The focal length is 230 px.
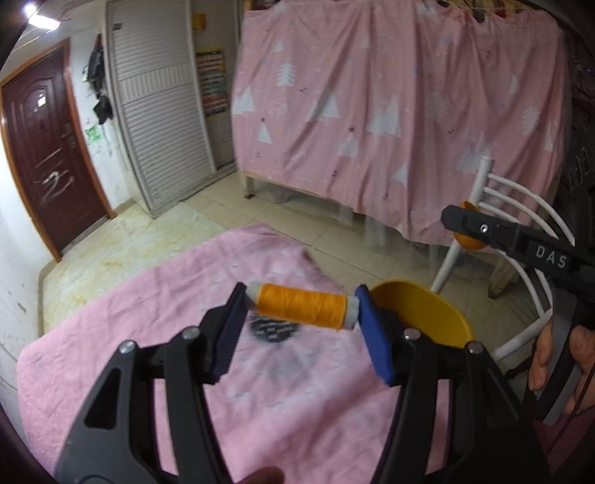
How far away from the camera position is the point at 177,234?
1553 millimetres

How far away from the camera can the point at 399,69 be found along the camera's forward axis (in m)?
0.81

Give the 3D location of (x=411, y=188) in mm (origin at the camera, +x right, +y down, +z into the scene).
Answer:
(541, -229, 1017)

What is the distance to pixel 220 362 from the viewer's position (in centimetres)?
6.9

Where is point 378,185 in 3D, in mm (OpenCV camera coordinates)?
(398, -254, 1117)

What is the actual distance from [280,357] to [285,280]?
9.0 cm

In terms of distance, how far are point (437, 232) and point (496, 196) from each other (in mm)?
725

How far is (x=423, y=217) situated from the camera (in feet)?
3.40

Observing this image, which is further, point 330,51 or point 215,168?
point 215,168

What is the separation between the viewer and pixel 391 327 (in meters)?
0.08

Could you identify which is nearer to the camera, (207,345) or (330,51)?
(207,345)

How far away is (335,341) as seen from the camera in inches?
7.81

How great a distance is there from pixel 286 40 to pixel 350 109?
2.024 feet

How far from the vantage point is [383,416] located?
0.450 ft

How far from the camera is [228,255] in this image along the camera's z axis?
0.29 meters

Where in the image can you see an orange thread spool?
[303, 305]

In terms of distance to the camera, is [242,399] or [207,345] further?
[242,399]

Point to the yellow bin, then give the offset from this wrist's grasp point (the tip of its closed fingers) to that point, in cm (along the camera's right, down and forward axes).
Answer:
(439, 317), offset (25.9, 11.7, 22.1)

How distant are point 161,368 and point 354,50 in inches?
52.07
